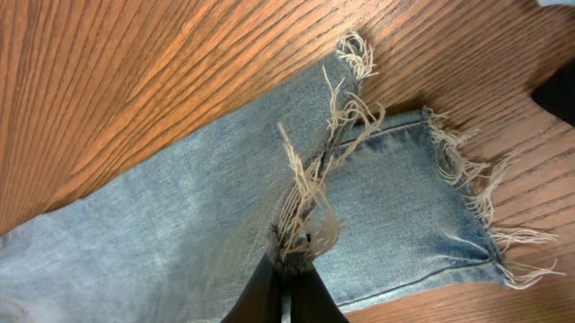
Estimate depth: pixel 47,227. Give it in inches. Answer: 14.6in
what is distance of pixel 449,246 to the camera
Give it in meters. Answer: 0.192m
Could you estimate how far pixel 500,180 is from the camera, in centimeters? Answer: 16.4cm
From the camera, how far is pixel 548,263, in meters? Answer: 0.176m
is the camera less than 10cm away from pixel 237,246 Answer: no
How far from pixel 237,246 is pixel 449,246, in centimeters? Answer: 16.7cm
